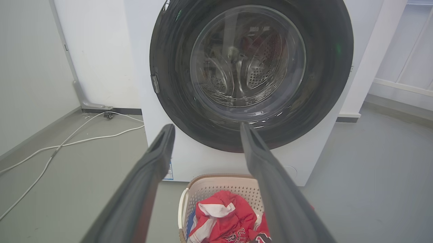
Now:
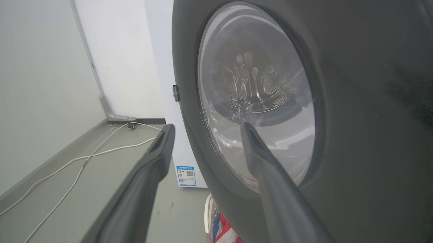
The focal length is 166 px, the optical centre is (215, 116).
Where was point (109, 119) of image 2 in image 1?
[83, 107]
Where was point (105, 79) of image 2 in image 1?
[79, 63]
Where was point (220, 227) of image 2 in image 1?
[195, 222]
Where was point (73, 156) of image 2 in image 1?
[42, 145]
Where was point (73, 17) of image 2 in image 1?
out of view
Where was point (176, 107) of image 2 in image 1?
[155, 98]
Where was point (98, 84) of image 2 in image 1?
[72, 69]
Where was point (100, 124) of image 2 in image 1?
[73, 111]
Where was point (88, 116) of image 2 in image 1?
[59, 103]
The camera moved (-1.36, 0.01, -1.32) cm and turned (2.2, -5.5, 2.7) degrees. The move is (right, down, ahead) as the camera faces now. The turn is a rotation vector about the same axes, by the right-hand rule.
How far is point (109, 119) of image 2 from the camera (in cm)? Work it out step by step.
Match in image 1: (83, 107)
Lens distortion: small
Corrected for the turn = (83, 107) rotated by (-2.2, 5.5, -2.7) degrees = (107, 119)
Parallax in x = 107 - 109 = -2 px, too small to triangulate
Estimated depth ≈ 124.1 cm
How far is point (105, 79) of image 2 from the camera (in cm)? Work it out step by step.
Match in image 1: (79, 63)
Lens distortion: small
Corrected for the turn = (79, 63) rotated by (-2.2, 5.5, -2.7) degrees = (103, 79)
Parallax in x = 103 - 105 = -2 px, too small to triangulate
Estimated depth ≈ 113.0 cm
